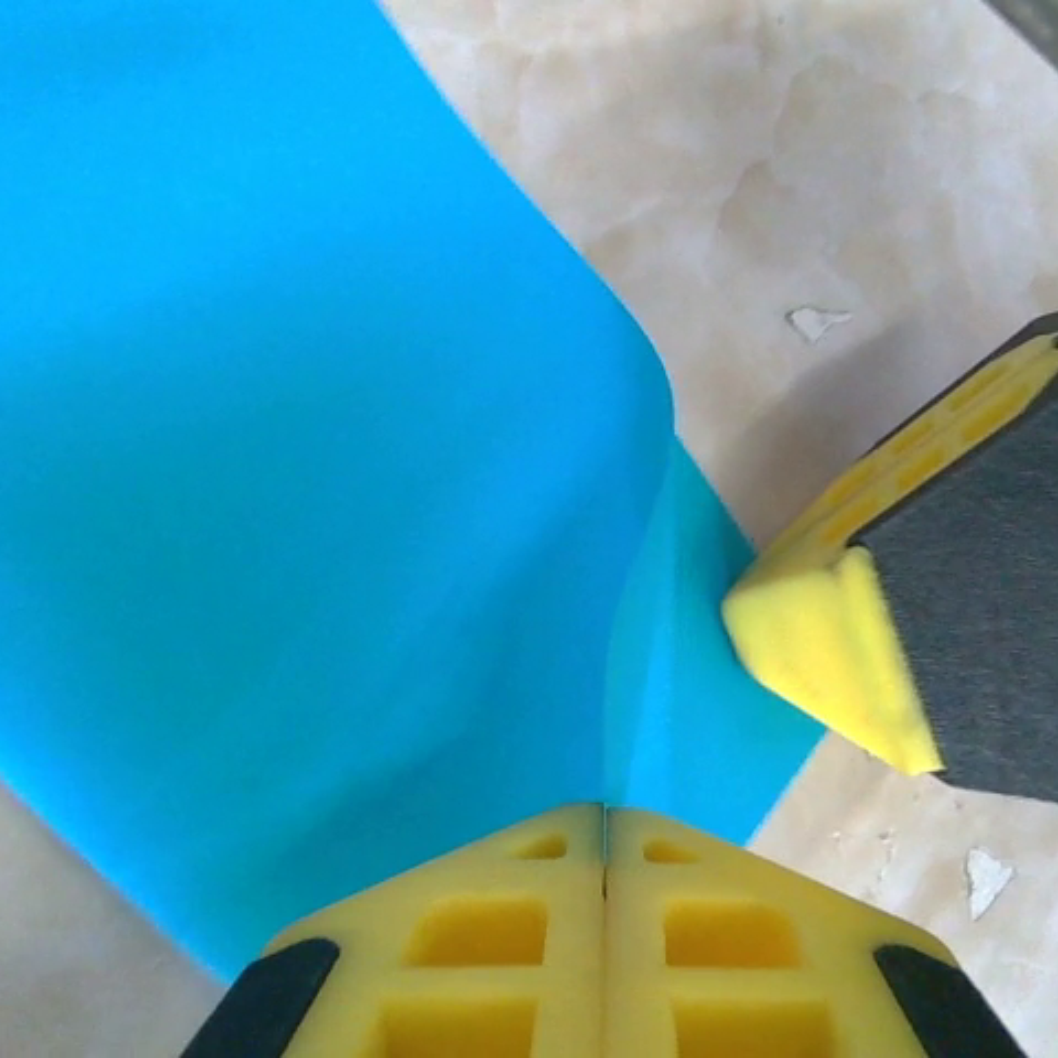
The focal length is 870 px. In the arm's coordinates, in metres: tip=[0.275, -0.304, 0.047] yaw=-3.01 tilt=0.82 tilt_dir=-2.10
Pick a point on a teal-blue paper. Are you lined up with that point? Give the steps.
Teal-blue paper: at (327, 556)
Where the gripper would land if lowered straight down: (484, 815)
Offset right in the image: about -0.024 m
Offset up in the image: about 0.034 m
Image right, in the arm's axes = (cos(yaw), sin(yaw)) = (cos(-3.01), sin(-3.01)) = (-0.991, -0.131)
Image up, in the arm's axes = (-sin(yaw), cos(yaw)) = (0.131, -0.991)
Move = offset right * image right + offset up * image up = -0.024 * (-0.991, -0.131) + 0.034 * (0.131, -0.991) = (0.028, -0.031) m
New position = tip + move = (0.275, -0.304) + (0.028, -0.031) = (0.303, -0.335) m
Length of the move = sqrt(0.028^2 + (-0.031)^2) = 0.042 m
Lined up (within 0.02 m)? 0.042 >= 0.02, so no
